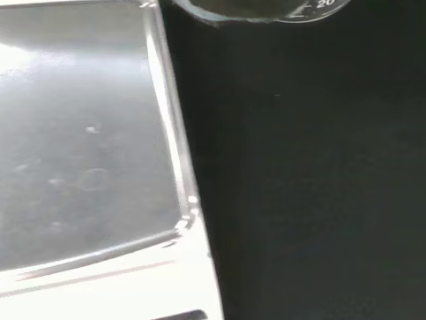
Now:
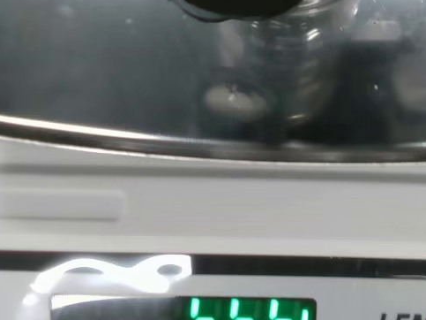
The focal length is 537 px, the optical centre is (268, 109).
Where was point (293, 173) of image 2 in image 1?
[7, 292]
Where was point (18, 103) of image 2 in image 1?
out of view
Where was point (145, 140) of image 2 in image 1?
out of view
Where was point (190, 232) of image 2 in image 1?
out of view
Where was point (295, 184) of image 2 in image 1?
[9, 299]
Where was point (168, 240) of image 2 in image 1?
out of view
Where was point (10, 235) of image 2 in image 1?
out of view
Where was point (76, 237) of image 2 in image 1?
out of view
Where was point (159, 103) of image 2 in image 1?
out of view
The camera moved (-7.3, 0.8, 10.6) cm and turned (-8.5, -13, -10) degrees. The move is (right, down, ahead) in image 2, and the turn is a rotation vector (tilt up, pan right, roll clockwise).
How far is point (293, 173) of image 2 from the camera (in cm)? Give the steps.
In image 1: (7, 292)
Lens distortion: small
Without the rotation = (7, 292) rotated by (8.5, 13, 10) degrees = (132, 164)
Disparity in x = 132 - 293 = -161 px
Pixels from centre = 132 - 268 = -136 px
Depth = (focal length * move right - pixels from centre * move ahead) / disparity = (537 * (-7.3) - (-136) * 10.6) / (-161) = (-3920.1 - (-1441.6)) / (-161) = -2478.5 / (-161) = 15.4 cm
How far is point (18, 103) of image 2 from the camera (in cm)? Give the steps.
In image 1: out of view, so can't triangulate
Estimated depth ~ 15.0 cm
